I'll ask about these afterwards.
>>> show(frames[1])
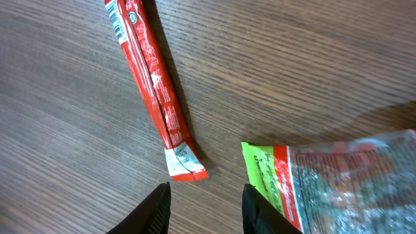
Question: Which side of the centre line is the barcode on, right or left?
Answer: left

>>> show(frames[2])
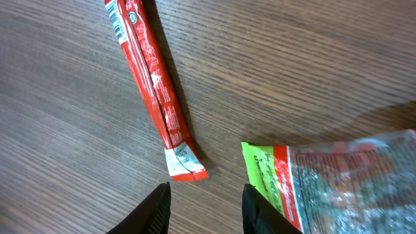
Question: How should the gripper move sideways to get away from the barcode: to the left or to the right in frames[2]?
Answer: right

